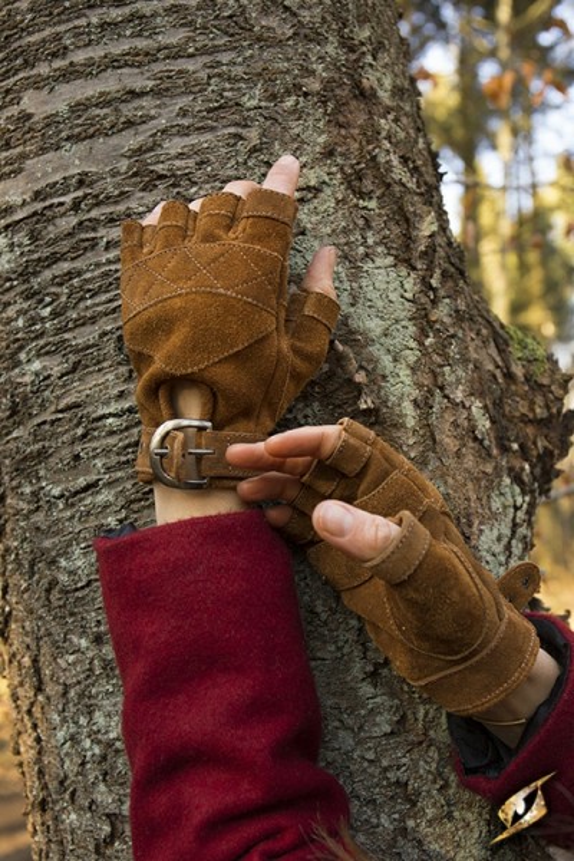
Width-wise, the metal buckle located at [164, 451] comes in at 0.03 metres.
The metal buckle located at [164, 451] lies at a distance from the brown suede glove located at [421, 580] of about 0.15 metres.
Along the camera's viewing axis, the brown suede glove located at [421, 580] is 0.60 metres out.
